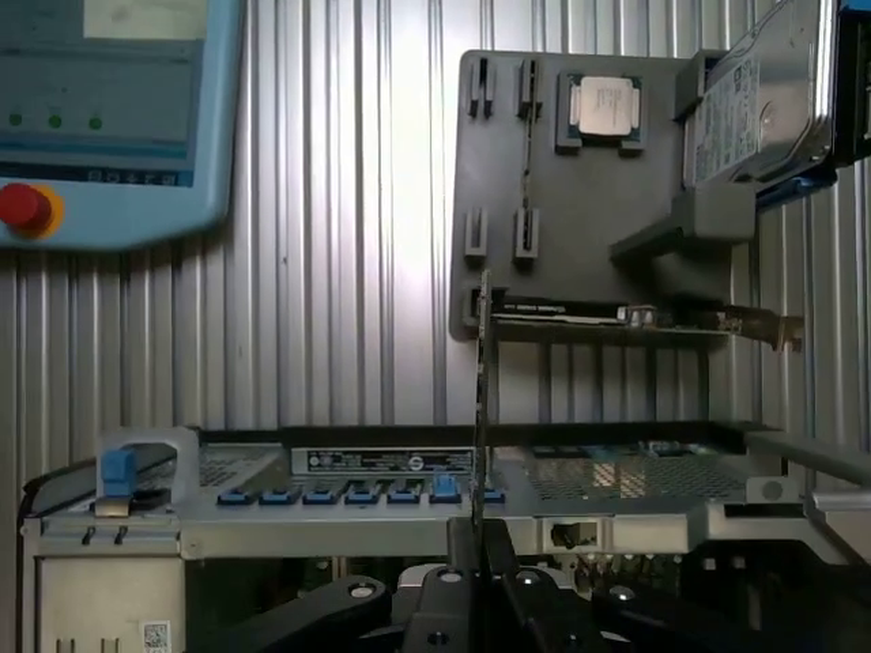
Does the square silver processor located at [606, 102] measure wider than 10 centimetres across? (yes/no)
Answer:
No.
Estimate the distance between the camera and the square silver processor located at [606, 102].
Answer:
Approximately 38.3 centimetres.
